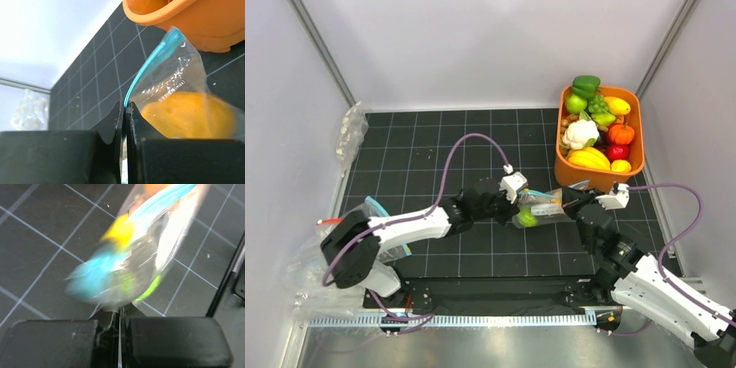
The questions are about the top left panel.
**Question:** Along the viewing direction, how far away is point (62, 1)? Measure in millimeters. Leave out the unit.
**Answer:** 585

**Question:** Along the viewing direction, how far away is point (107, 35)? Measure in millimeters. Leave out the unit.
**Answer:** 617

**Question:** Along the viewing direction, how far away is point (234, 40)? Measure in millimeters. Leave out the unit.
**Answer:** 242

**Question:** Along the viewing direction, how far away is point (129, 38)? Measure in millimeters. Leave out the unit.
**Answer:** 512

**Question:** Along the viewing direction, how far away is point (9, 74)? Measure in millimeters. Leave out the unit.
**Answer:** 861

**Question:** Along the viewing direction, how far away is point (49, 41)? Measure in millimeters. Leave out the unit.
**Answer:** 719

